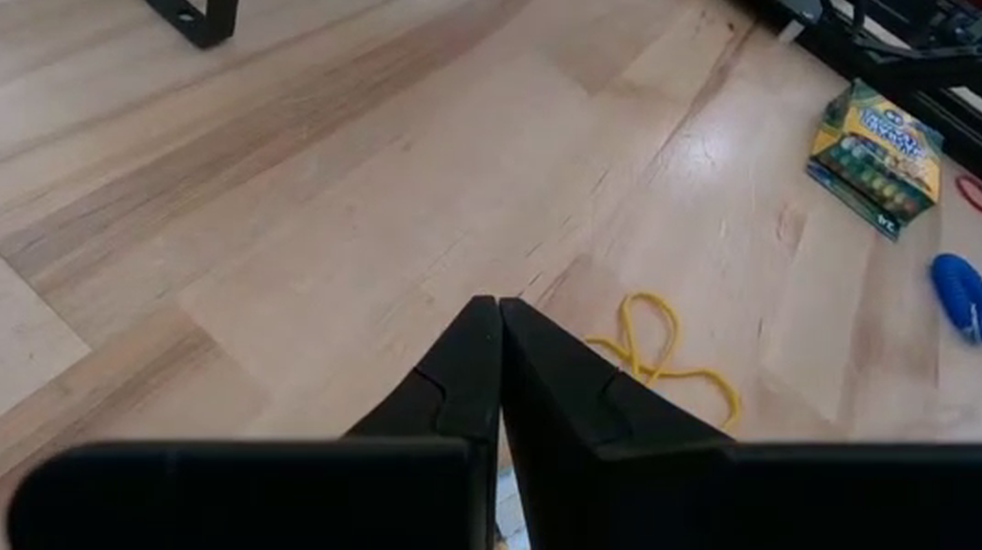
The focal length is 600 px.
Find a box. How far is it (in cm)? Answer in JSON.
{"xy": [874, 162], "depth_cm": 36.9}
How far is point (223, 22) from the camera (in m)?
0.244
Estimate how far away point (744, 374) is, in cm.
25.6
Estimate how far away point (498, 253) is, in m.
0.244
